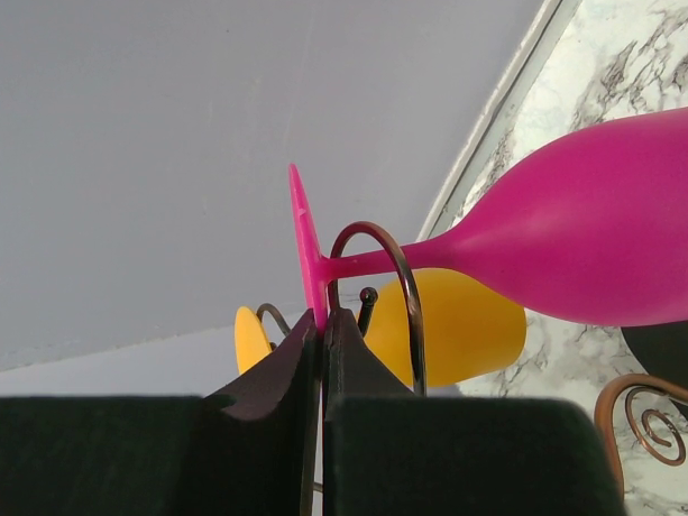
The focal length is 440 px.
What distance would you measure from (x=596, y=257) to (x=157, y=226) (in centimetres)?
43.0

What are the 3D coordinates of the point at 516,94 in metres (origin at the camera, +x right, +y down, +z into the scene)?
(0.192, -0.181, 0.485)

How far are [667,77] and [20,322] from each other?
2.174ft

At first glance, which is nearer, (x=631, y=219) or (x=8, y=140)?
(x=631, y=219)

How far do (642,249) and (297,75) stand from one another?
34.5 centimetres

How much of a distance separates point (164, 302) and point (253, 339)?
361 mm

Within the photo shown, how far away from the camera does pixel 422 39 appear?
428 millimetres

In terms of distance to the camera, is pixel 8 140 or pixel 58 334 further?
pixel 58 334

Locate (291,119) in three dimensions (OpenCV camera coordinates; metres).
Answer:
(-0.052, -0.138, 0.438)

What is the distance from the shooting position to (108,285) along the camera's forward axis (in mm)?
494

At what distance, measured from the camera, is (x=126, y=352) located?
567 mm

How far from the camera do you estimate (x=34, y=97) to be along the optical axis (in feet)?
1.10

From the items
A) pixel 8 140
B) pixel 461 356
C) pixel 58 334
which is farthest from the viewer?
pixel 58 334

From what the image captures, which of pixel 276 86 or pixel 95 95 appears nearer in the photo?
pixel 95 95

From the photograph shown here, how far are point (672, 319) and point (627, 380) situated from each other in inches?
5.11

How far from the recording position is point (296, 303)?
670mm

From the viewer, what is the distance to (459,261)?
15.2 cm

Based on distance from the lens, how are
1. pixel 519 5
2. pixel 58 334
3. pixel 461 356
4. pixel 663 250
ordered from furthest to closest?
pixel 58 334 > pixel 519 5 > pixel 461 356 > pixel 663 250

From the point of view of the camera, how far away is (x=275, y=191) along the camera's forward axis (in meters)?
0.50

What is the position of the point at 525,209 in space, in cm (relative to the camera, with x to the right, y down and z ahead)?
(6.1, -1.6, 14.6)

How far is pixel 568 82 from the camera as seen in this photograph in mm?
425

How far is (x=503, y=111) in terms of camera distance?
0.51m

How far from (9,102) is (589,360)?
0.55 m
